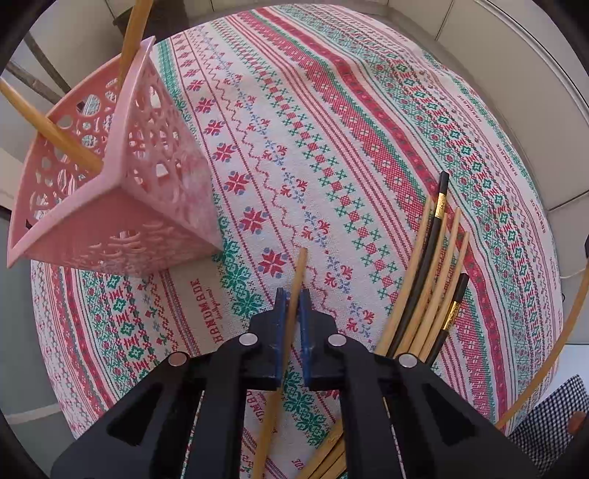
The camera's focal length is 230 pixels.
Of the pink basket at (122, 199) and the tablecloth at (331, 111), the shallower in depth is the pink basket.
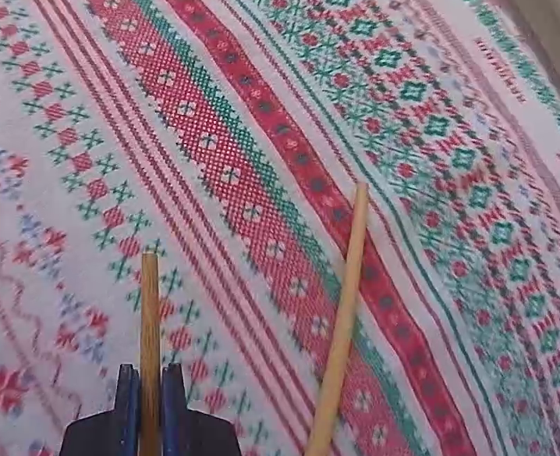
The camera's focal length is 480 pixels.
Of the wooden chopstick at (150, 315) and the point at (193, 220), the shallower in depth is the wooden chopstick at (150, 315).
